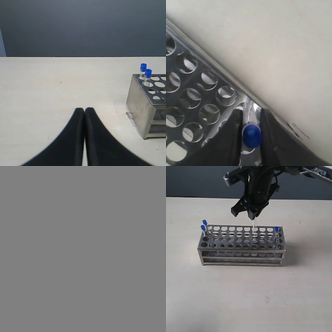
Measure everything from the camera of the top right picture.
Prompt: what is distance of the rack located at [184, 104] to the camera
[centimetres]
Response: 17.9 centimetres.

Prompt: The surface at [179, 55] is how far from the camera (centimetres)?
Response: 17.1 centimetres.

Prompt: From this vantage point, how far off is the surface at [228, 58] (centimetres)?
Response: 26.1 centimetres.

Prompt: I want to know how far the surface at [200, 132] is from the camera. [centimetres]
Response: 18.6 centimetres.

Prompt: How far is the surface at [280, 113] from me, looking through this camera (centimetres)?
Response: 28.1 centimetres.

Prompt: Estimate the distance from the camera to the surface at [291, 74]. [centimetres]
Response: 27.3 centimetres.

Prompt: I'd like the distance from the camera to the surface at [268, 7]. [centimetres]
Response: 25.4 centimetres.

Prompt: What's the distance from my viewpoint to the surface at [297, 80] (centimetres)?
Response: 27.5 centimetres.

